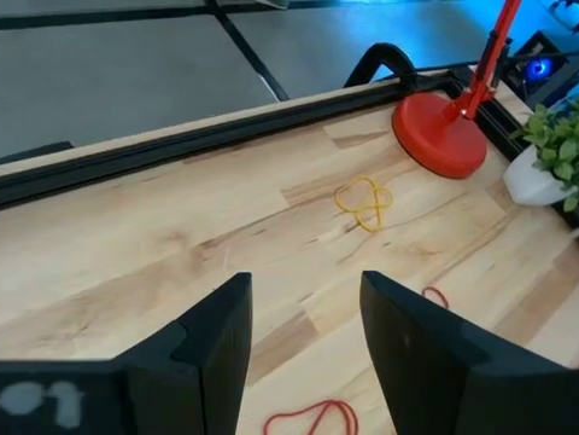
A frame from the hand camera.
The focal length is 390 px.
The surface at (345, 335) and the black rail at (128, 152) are 273 millimeters apart.
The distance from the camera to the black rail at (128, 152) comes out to 374 millimeters.
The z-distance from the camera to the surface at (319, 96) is 545 millimeters.
